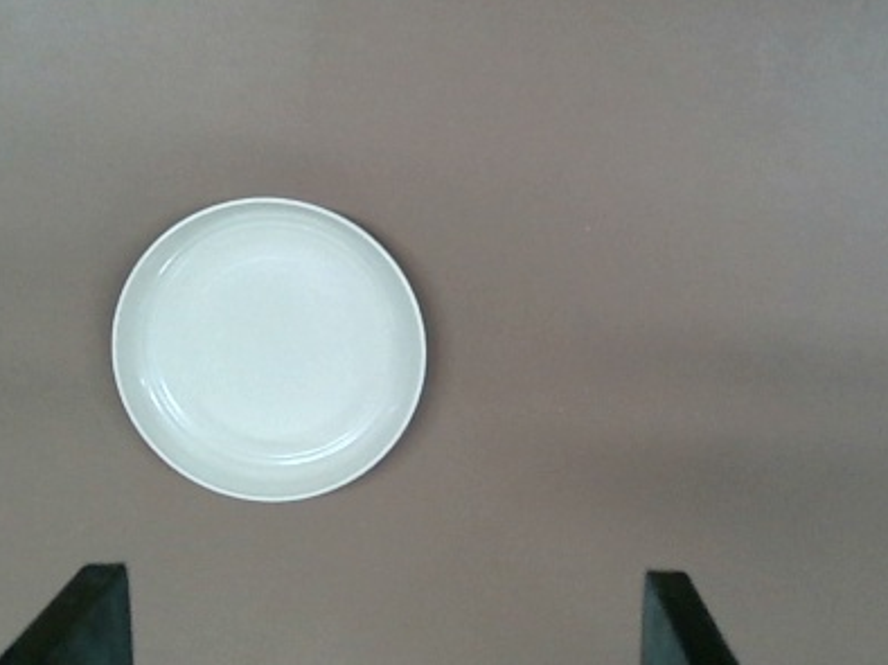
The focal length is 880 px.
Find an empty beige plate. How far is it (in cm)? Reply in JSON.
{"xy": [269, 348], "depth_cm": 57.1}
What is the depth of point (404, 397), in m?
0.57
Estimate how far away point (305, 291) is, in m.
0.56
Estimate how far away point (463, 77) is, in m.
0.55
